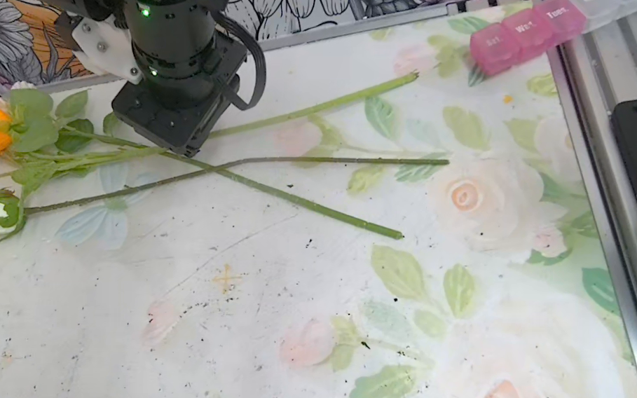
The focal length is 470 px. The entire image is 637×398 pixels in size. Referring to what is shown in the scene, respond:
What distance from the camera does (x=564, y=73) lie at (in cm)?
42.9

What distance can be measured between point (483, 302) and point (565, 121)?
0.17 meters

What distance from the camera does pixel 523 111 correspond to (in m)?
0.42

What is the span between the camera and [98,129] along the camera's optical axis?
52.2 centimetres

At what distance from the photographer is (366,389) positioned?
0.33 metres

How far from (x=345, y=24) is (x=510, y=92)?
0.778 feet

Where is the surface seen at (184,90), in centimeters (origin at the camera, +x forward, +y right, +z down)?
(34.4, -9.8, -7.3)

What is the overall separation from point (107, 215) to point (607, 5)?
0.49 m

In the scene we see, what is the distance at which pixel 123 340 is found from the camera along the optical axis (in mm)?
383

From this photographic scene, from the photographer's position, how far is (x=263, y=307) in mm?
374

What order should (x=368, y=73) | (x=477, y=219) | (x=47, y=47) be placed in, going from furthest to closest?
(x=47, y=47), (x=368, y=73), (x=477, y=219)

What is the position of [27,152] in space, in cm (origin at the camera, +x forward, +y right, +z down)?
(48.3, -30.6, -4.5)

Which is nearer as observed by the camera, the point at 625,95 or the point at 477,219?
the point at 477,219

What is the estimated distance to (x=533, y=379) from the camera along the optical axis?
1.014ft

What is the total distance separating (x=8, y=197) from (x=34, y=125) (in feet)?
0.26

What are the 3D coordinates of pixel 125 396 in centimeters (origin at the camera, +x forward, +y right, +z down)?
(35.9, -15.5, 14.8)

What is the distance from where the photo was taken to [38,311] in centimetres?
41.8

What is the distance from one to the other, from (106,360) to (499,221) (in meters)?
0.33

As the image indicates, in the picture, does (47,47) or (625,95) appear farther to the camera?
(47,47)

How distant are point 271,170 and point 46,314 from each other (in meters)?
0.24

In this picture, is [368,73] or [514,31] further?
[368,73]

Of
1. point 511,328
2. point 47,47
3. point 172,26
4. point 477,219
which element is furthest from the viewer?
point 47,47

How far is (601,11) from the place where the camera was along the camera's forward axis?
1.413 ft
